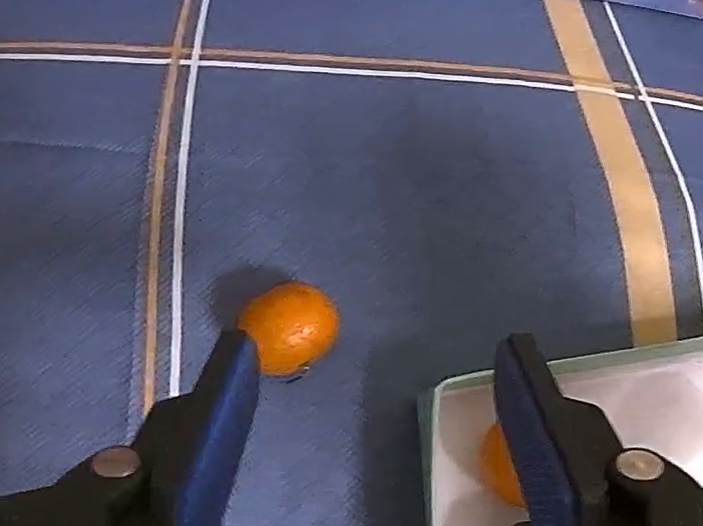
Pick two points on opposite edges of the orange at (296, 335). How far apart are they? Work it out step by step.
Real span ≈ 2.8 cm
Opposite edges: (271, 289), (311, 362)
Span in pixels = √((311 - 271)² + (362 - 289)²) = 83 px
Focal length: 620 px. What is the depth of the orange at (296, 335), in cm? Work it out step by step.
Depth = focal length · real span / span in pixels = 620 · 2.8 / 83 = 20.9 cm
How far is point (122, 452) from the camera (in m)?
0.08
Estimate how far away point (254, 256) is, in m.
0.24
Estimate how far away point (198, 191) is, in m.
0.24
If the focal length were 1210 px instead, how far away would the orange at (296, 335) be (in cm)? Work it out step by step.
Depth = focal length · real span / span in pixels = 1210 · 2.8 / 83 = 40.8 cm
